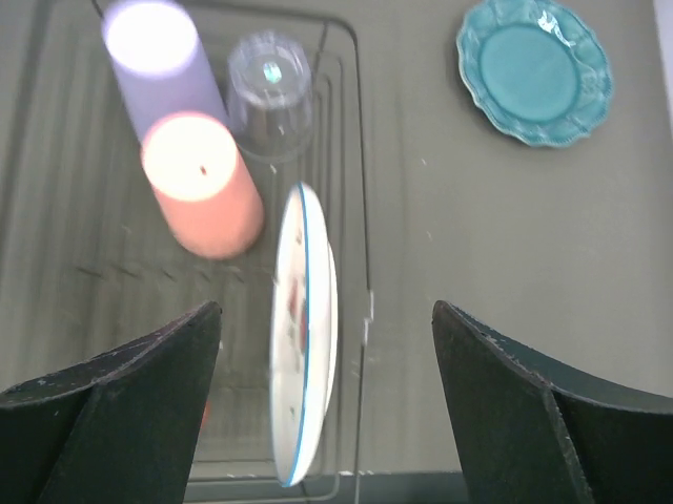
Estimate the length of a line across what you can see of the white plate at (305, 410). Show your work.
Real size ≈ 17.2 cm
Opposite edges: (295, 484), (308, 187)
Size in pixels = √((308 - 295)² + (484 - 187)²) = 297 px
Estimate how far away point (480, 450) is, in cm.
10.3
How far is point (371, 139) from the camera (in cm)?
46.0
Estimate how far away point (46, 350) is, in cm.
36.6
